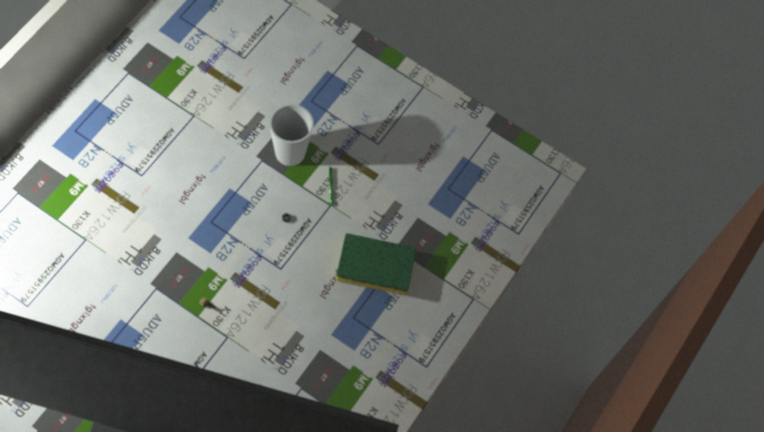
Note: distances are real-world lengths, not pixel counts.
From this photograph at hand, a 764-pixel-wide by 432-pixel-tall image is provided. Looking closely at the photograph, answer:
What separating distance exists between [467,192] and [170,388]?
75.6cm

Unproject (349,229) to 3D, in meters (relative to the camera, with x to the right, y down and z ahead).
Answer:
(-0.052, 0.021, 1.929)

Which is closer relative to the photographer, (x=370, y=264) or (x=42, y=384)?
(x=42, y=384)

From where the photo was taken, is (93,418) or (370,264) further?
(370,264)

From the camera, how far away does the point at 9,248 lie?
1.865 metres

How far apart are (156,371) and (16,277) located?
0.626 meters

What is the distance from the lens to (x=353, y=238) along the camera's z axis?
1895 millimetres

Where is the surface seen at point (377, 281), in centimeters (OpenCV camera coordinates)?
(-0.6, 10.0, 187.0)

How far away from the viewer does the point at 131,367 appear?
1323mm

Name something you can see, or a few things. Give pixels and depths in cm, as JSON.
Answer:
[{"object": "sponge", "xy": [376, 264], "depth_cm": 188.2}]

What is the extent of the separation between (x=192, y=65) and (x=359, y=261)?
44.8 centimetres

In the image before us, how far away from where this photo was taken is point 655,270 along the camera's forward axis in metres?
2.847

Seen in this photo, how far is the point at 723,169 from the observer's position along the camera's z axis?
9.755 feet

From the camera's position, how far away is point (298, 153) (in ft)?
6.303

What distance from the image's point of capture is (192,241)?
1897mm

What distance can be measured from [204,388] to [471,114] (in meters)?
0.867

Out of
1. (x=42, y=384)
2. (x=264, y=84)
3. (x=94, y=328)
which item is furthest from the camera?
(x=264, y=84)

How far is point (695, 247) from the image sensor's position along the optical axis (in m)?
2.881
